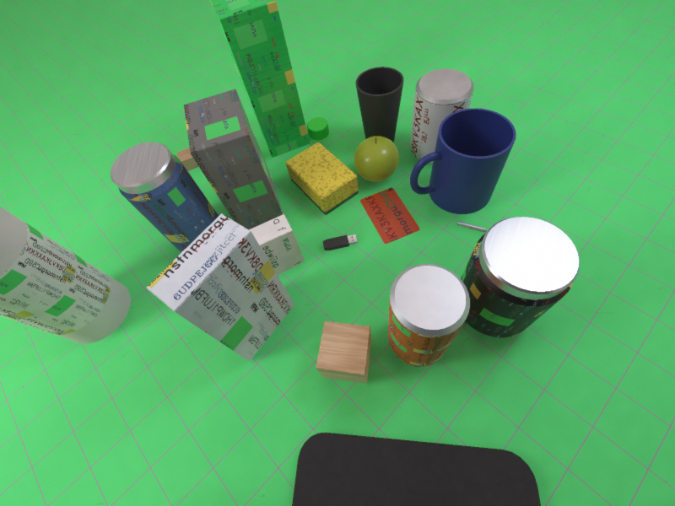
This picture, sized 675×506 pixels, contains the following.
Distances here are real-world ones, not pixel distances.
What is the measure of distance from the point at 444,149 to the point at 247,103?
428 millimetres

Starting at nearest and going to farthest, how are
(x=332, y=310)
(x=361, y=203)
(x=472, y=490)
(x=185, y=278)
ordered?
(x=185, y=278), (x=472, y=490), (x=332, y=310), (x=361, y=203)

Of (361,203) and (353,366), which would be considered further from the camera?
(361,203)

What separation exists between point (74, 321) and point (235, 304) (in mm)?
220

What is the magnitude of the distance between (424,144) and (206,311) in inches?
14.80

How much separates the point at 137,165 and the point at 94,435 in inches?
11.96

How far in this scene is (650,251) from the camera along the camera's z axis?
0.405m

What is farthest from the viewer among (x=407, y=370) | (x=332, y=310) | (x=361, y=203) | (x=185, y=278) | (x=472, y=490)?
(x=361, y=203)

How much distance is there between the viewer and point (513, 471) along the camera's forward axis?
30.5 centimetres

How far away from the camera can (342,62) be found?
2.237ft

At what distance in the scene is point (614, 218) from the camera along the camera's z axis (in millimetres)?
433

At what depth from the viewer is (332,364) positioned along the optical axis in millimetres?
333

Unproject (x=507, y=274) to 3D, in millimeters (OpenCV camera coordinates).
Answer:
(145, 18, 285)

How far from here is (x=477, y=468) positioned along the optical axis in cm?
30.9

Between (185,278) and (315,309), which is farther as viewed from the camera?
(315,309)

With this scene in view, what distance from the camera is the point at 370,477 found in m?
0.315

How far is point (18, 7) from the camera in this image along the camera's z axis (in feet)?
3.409

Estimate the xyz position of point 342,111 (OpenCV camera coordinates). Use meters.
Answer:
(0.010, -0.255, 0.604)

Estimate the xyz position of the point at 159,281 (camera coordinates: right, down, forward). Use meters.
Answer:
(-0.141, 0.023, 0.267)

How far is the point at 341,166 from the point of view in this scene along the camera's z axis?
482 mm

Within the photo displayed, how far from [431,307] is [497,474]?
173 mm

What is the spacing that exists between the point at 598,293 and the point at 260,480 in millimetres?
421

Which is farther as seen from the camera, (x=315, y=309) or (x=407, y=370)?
(x=315, y=309)
